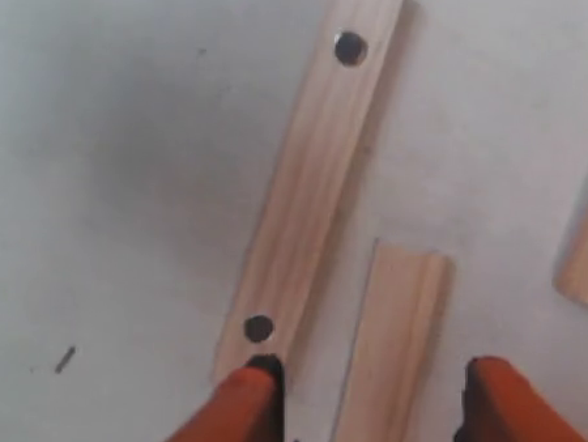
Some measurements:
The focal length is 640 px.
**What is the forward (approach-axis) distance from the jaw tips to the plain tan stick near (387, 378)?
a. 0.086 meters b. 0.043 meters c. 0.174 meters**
b

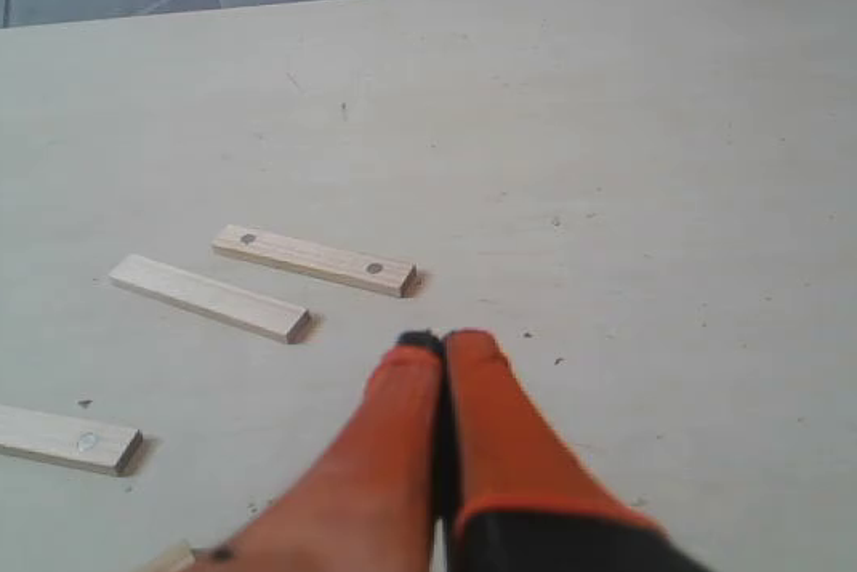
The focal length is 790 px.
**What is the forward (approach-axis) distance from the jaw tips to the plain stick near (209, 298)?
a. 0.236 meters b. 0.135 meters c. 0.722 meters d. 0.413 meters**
a

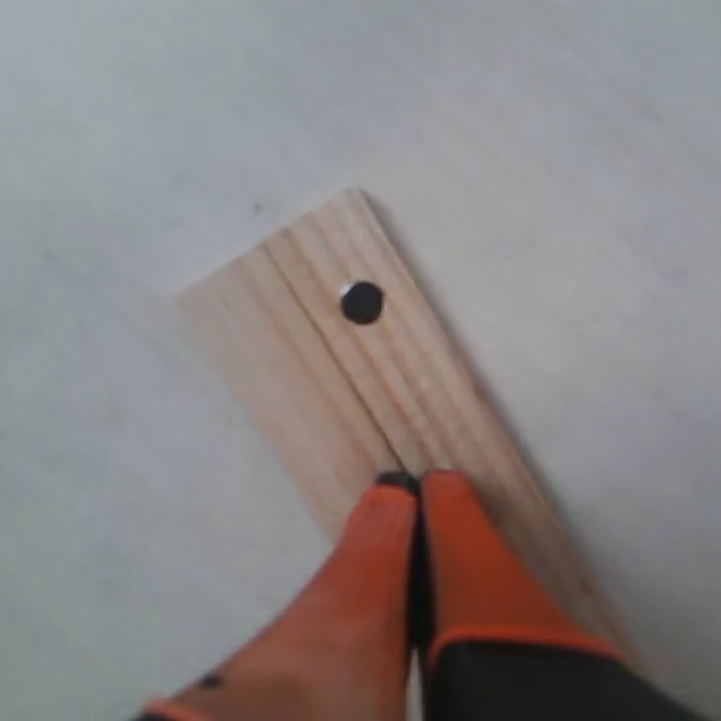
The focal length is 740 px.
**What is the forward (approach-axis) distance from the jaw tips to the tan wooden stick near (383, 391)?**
0.015 meters.

